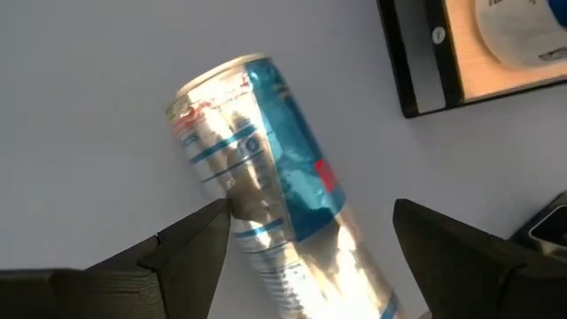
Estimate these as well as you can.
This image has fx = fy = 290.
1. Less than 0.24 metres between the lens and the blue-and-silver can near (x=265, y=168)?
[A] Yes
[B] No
[A] Yes
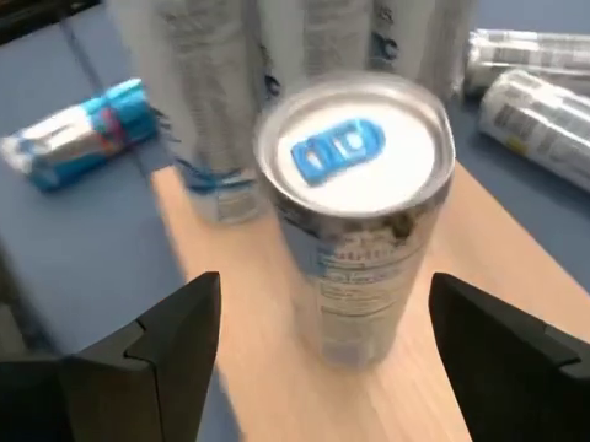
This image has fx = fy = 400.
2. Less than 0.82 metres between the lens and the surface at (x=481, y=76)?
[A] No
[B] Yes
[B] Yes
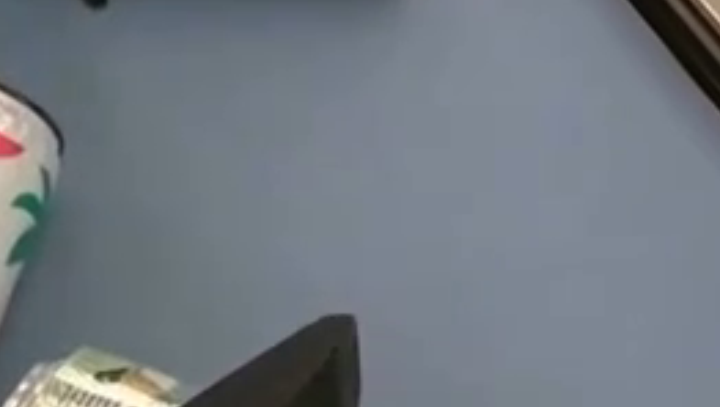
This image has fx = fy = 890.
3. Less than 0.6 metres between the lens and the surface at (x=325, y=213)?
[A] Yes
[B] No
[A] Yes
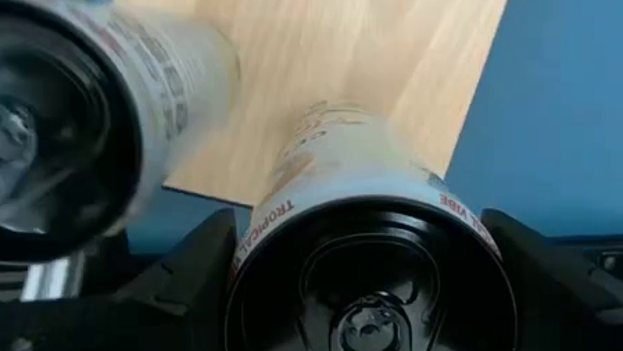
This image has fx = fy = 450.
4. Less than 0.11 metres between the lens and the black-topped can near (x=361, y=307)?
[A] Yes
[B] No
[A] Yes
